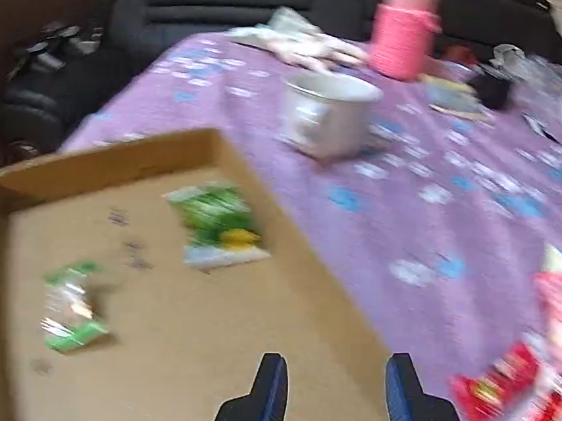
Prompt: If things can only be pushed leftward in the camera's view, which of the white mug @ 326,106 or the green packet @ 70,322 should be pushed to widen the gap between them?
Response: The green packet.

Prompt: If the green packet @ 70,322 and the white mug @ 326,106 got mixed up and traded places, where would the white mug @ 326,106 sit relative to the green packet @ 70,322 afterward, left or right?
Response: Left.

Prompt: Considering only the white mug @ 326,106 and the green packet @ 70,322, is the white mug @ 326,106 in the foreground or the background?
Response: The background.

